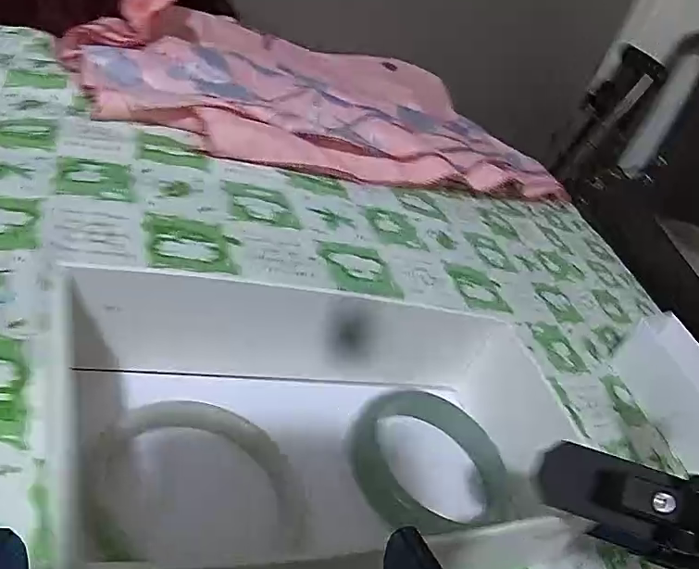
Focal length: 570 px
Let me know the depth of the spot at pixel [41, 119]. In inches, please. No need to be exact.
12 in.
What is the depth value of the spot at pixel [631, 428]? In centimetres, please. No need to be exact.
It's about 33 cm away.
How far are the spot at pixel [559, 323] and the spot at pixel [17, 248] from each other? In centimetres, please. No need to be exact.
Looks like 34 cm.
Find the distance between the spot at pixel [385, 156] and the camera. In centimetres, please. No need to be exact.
I'd say 45 cm.
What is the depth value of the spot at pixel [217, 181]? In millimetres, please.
It's 323 mm away.
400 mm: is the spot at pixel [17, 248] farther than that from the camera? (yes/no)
No.
